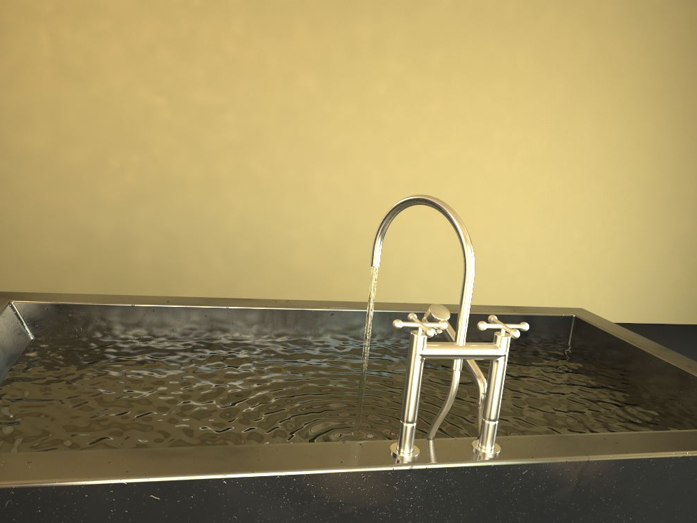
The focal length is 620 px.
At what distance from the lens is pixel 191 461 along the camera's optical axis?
1.03m

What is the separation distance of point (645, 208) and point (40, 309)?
471cm

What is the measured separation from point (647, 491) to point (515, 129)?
12.3 feet

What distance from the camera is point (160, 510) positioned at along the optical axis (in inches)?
39.0

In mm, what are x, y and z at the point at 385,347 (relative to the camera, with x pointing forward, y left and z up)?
(2055, -122, -283)

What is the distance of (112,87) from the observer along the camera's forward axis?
3.90m

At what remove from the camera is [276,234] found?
4.36m

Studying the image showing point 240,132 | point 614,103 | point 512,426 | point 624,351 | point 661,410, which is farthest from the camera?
point 614,103

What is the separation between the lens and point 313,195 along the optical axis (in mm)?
4370

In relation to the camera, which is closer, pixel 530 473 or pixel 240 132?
pixel 530 473

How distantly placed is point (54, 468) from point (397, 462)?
0.56m

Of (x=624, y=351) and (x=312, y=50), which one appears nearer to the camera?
(x=624, y=351)

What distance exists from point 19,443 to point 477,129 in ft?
12.9

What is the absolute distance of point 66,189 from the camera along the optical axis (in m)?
3.96

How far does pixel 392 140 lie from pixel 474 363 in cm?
339

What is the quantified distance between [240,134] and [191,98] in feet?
1.27

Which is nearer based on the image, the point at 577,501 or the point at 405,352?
the point at 577,501

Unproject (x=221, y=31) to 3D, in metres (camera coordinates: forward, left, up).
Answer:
(3.99, 0.82, 1.49)

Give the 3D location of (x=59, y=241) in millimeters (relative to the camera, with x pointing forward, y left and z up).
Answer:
(4020, 1876, 130)

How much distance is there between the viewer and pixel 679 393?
1.79 meters

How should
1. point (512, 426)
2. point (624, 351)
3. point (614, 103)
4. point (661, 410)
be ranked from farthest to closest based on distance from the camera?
point (614, 103), point (624, 351), point (661, 410), point (512, 426)

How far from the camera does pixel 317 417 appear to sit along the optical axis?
150 cm

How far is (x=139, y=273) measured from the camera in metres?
4.19
